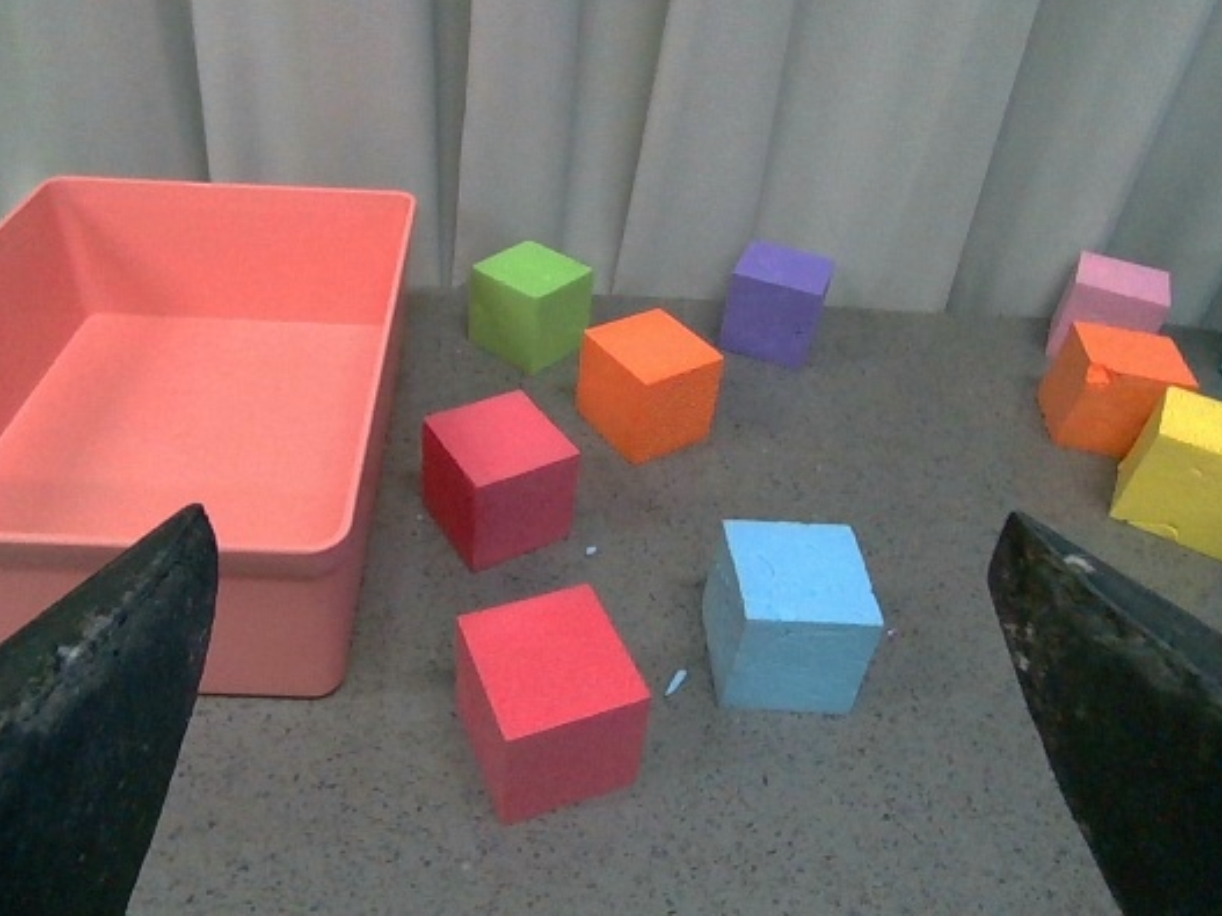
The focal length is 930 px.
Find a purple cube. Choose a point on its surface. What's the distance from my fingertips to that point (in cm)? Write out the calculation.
Where the fingertips would meet: pixel (604, 541), depth ≈ 10.2 cm
Purple cube: pixel (777, 288), depth ≈ 63.7 cm
Forward = object depth - fingertip depth = 63.7 - 10.2 = 53.5 cm
Right of the fingertips ≈ 17.4 cm
Down from the fingertips ≈ -7.7 cm
Straight-line distance = sqrt(forward^2 + right^2 + down^2) = sqrt(53.5^2 + 17.4^2 + (-7.7)^2) = 56.8 cm
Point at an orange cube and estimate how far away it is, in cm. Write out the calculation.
Position in the image: (1107, 381)
Opposite edges: (1050, 436), (1158, 334)
Size in pixels = sqrt((1158 - 1050)^2 + (436 - 334)^2) = 149 px
Real size ≈ 9.7 cm
Depth = focal length * real size / size in pixels = 930 * 9.7 / 149 = 60.5 cm
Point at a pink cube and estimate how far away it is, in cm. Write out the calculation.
Position in the image: (499, 469)
Opposite edges: (474, 404), (529, 551)
Size in pixels = sqrt((529 - 474)^2 + (551 - 404)^2) = 157 px
Real size ≈ 8.3 cm
Depth = focal length * real size / size in pixels = 930 * 8.3 / 157 = 49.2 cm
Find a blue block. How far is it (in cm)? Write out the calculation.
Position in the image: (794, 620)
Opposite edges: (788, 711), (797, 525)
Size in pixels = sqrt((797 - 788)^2 + (711 - 525)^2) = 186 px
Real size ≈ 8.3 cm
Depth = focal length * real size / size in pixels = 930 * 8.3 / 186 = 41.5 cm
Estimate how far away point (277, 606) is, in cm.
36.9
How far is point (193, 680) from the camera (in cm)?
9.3
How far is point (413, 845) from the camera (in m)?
0.360
